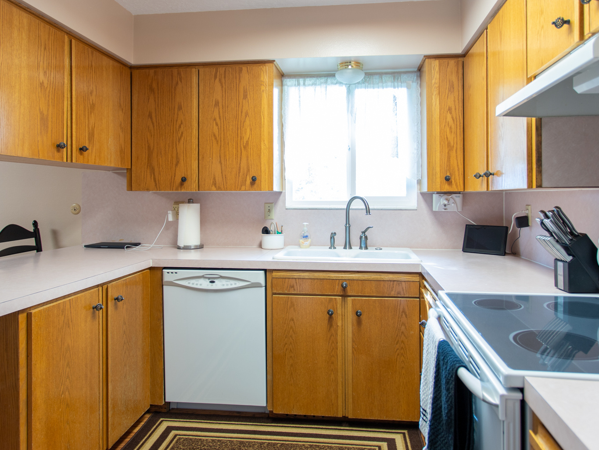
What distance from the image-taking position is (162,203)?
3.02 meters

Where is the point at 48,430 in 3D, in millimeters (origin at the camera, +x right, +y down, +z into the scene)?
(-892, 730, 1546)

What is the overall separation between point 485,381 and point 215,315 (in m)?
1.61

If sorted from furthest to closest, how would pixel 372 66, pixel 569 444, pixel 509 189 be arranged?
pixel 372 66 → pixel 509 189 → pixel 569 444

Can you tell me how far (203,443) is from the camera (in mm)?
2175

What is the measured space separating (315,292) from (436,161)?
3.36 feet

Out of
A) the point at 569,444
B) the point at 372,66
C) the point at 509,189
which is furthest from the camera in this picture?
the point at 372,66

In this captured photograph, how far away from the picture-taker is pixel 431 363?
1499mm

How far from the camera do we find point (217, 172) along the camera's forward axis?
2.68 meters

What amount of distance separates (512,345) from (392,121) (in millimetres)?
2049

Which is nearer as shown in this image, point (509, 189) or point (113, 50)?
point (509, 189)

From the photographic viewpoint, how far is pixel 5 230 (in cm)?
250

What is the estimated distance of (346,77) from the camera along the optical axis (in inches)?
106

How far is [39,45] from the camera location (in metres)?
1.93

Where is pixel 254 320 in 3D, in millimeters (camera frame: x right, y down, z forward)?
(-245, 505, 2403)

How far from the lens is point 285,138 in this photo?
2950 mm

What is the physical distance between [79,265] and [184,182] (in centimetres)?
84

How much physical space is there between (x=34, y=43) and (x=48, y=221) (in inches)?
53.1

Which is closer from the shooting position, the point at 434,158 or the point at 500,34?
the point at 500,34

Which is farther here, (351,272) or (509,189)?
(351,272)

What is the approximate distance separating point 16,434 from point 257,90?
204 cm

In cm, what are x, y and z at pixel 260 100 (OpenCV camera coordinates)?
(-24, -74, 265)

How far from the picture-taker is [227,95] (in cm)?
266
